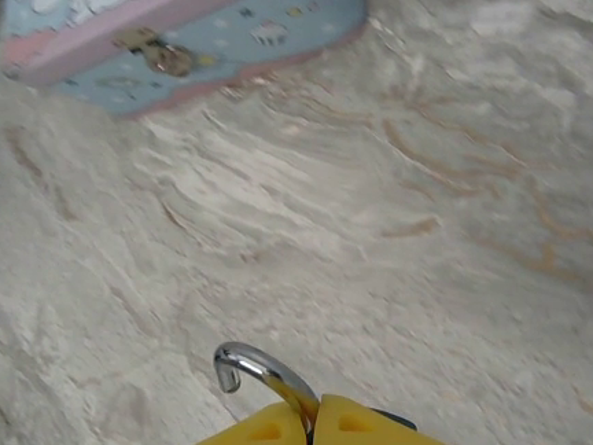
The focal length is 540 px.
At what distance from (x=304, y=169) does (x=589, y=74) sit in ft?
0.402

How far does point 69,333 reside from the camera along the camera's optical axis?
0.323 metres

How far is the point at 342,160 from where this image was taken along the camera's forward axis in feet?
0.793

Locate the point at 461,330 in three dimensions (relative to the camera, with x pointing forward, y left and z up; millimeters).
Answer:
(201, -62, -41)

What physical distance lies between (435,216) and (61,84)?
0.650 ft

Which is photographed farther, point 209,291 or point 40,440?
point 40,440

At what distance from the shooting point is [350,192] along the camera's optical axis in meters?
0.237

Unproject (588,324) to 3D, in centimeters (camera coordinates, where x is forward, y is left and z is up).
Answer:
(17.9, -9.9, -3.5)

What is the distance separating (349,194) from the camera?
0.777ft

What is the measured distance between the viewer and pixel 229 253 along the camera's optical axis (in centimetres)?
26.8

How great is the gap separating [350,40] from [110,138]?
167mm

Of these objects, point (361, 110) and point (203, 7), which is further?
point (361, 110)

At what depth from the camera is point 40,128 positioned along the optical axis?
1.238 ft

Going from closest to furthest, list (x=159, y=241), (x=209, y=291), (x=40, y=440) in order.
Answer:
(x=209, y=291) < (x=159, y=241) < (x=40, y=440)

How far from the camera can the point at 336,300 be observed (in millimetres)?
231

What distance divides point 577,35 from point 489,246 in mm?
85

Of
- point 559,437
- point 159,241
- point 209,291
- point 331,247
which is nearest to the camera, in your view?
point 559,437

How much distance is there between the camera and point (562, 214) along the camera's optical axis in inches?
7.44

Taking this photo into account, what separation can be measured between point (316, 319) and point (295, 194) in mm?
59

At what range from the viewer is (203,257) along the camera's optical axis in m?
0.276

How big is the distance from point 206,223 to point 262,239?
0.124ft

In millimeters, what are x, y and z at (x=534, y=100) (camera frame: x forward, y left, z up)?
(201, -90, 46)

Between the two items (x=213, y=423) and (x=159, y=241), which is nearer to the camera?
(x=213, y=423)
